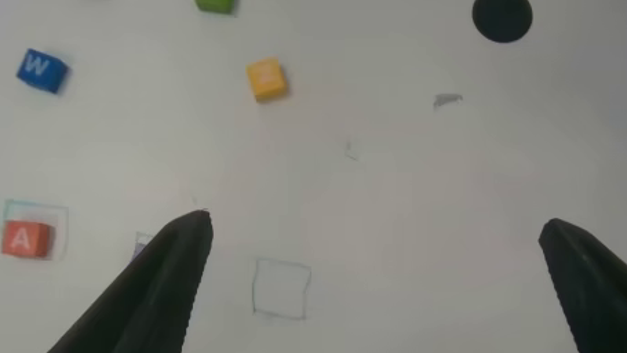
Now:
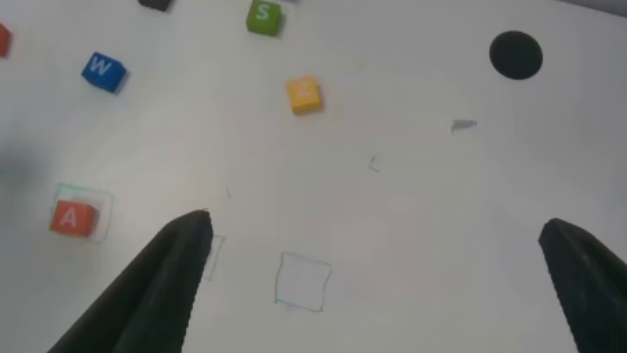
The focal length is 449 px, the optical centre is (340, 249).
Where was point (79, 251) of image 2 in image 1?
[36, 275]
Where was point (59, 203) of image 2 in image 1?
[9, 223]
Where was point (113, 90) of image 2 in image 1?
[55, 91]
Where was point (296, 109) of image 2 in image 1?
[260, 96]
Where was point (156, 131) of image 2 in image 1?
[107, 134]
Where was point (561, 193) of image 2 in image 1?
[558, 169]
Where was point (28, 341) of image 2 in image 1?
out of view
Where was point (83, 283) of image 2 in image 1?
[45, 308]
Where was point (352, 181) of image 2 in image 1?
[327, 173]
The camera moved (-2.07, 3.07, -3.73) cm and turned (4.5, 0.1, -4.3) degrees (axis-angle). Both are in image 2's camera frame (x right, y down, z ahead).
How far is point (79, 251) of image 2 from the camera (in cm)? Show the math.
In image 1: (36, 275)
Lens distortion: small
Corrected for the turn = (36, 275) rotated by (-4.5, -0.1, 4.3) degrees = (31, 287)
Parallax in x = 31 − 79 = -48 px
Pixels from centre = 31 − 340 = -309 px
Depth = (focal length × move right − pixels from centre × move ahead) ÷ parallax = (449 × (-2.07) − (-309) × (-3.73)) ÷ (-48) = (-929.43 − 1152.57) ÷ (-48) = -2082 ÷ (-48) = 43.4 cm
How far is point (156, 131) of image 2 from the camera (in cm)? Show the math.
In image 1: (107, 134)
Lens distortion: small
Corrected for the turn = (107, 134) rotated by (-4.5, -0.1, 4.3) degrees = (118, 154)
Parallax in x = 118 − 156 = -38 px
Pixels from centre = 118 − 340 = -222 px
Depth = (focal length × move right − pixels from centre × move ahead) ÷ parallax = (449 × (-2.07) − (-222) × (-3.73)) ÷ (-38) = (-929.43 − 828.06) ÷ (-38) = -1757.49 ÷ (-38) = 46.2 cm
